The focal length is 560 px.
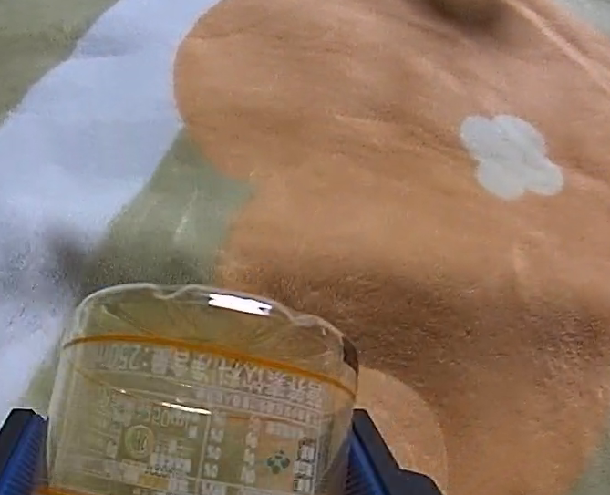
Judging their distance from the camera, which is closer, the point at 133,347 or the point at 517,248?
the point at 133,347

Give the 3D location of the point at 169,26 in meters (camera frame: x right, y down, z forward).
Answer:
(-0.056, -0.098, 0.228)

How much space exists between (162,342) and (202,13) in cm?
19.2

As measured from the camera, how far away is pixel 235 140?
0.193 meters

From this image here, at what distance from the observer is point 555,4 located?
28.9 cm

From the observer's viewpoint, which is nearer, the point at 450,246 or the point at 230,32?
the point at 450,246

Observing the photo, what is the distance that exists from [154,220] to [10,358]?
61 millimetres

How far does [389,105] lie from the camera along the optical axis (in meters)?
0.216

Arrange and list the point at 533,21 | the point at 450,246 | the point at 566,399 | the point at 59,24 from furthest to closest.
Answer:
the point at 533,21 → the point at 59,24 → the point at 450,246 → the point at 566,399

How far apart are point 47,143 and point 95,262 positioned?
5.6cm

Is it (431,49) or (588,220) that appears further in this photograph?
(431,49)

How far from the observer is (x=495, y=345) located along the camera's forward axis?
6.40 inches

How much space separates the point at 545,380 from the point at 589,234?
6.2 cm

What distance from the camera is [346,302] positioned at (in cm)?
16.4

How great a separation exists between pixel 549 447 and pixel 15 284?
0.546 ft

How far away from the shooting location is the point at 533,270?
0.175 meters

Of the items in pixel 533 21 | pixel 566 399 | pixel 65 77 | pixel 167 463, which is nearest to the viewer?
pixel 167 463

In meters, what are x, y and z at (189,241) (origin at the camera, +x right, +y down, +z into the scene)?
(-0.035, -0.002, 0.166)

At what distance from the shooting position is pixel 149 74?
8.19 inches

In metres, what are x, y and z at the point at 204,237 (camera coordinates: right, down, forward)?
(-0.030, -0.003, 0.168)

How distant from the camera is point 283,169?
7.43 inches

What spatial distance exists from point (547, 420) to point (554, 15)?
0.235 meters

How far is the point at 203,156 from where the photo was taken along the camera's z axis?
0.613 feet
